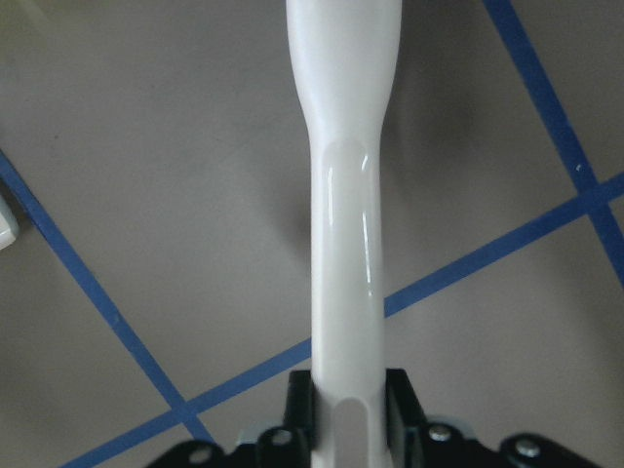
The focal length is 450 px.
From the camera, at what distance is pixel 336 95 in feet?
0.470

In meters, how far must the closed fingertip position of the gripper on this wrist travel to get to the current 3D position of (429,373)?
0.094

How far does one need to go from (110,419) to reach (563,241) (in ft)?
0.866

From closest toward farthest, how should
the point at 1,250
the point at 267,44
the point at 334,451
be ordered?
the point at 334,451 < the point at 267,44 < the point at 1,250

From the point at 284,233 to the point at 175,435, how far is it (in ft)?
0.451

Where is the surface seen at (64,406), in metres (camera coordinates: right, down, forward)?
(-0.147, 0.102, 0.261)

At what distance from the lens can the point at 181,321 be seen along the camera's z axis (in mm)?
242

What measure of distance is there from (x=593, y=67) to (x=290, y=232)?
0.513 feet

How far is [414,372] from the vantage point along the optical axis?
0.239m

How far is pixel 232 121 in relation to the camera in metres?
0.215

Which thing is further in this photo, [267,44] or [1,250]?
[1,250]

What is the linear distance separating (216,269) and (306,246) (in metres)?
0.049

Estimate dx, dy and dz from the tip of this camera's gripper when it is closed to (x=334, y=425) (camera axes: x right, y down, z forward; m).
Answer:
(-0.006, -0.001, -0.023)

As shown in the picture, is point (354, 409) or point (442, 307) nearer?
point (354, 409)

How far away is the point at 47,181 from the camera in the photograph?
0.230m

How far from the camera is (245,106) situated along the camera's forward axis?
0.700 feet

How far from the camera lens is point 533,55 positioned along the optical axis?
0.199 metres

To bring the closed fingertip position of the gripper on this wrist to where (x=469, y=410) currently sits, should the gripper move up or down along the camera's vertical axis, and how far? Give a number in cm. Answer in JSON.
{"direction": "down", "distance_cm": 3.7}

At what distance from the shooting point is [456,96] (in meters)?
0.205

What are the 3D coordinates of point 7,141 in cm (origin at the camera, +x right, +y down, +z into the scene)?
(-15.7, -4.5, 22.6)

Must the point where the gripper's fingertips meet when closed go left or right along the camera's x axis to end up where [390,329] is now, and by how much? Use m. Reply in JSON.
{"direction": "right", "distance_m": 0.027}

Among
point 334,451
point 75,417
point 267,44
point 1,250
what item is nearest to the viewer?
point 334,451

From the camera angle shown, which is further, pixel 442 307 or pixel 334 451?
pixel 442 307

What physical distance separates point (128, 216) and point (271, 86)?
9.9cm

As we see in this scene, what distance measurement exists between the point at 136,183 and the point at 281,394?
0.445 feet

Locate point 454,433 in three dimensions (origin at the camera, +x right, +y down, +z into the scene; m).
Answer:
(0.034, 0.050, 0.112)

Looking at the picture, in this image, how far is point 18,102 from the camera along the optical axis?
221mm
